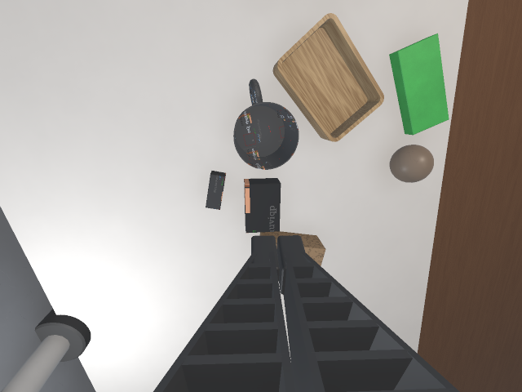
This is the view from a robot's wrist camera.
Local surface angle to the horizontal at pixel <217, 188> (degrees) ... 0
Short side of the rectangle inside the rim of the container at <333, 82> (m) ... 0.08
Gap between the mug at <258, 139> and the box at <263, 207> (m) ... 0.03
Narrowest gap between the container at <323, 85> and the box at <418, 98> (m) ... 0.04
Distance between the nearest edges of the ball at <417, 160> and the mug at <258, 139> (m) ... 0.16
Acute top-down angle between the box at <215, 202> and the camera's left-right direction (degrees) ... 78
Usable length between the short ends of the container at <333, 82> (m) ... 0.12
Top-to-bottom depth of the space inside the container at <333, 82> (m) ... 0.03
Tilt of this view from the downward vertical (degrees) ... 20
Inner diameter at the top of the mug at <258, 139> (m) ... 0.07
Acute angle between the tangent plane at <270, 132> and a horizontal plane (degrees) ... 0
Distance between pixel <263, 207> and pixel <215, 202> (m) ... 0.07
